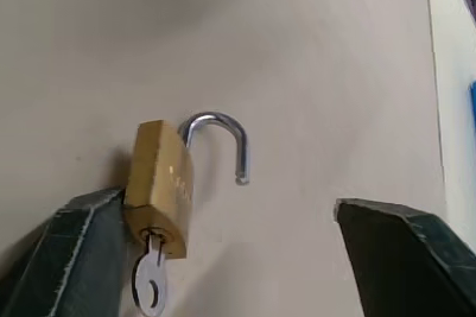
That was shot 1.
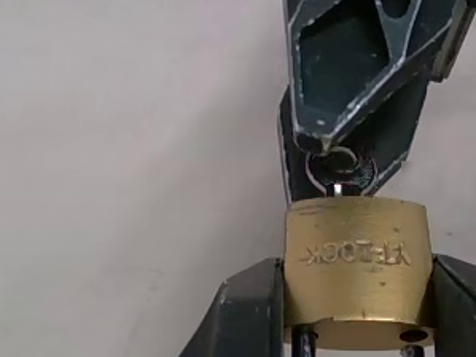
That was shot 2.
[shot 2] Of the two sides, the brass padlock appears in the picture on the right.
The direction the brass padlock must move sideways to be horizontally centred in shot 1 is right.
